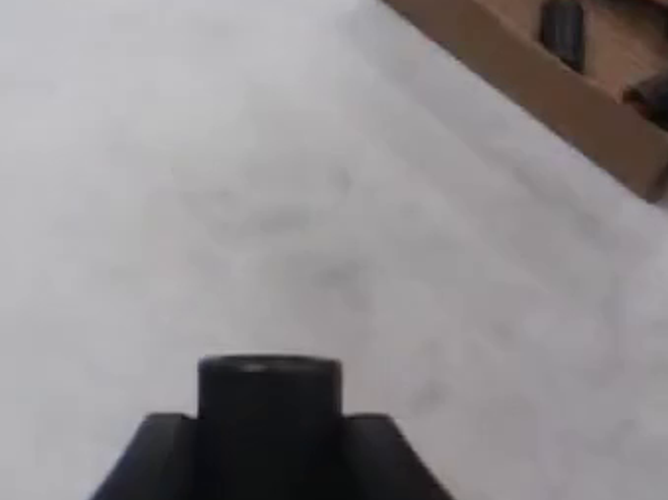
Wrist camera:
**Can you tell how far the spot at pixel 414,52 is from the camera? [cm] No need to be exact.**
~41 cm

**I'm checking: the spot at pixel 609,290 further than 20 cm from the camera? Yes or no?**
yes

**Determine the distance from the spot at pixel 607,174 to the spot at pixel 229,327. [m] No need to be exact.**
~0.16 m

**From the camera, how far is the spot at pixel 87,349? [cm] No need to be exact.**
~33 cm

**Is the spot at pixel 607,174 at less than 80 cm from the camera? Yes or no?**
yes

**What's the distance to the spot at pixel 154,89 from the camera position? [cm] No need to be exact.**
~39 cm

